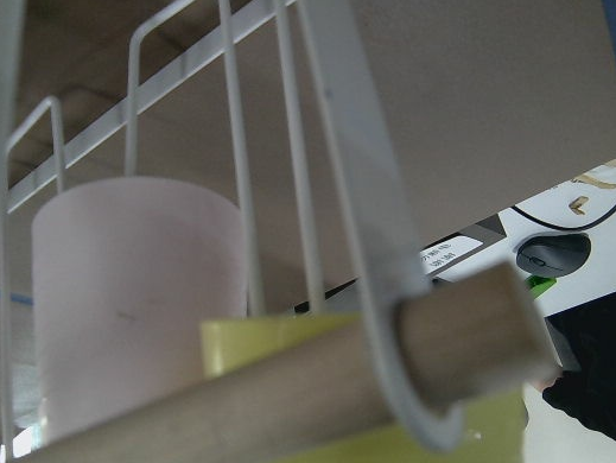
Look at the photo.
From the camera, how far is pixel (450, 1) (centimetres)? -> 23.3cm
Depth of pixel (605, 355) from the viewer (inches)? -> 42.9in
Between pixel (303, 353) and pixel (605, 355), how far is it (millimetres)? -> 1209mm
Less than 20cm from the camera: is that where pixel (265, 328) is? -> yes
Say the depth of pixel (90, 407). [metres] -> 0.144m
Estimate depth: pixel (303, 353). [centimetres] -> 6.7cm
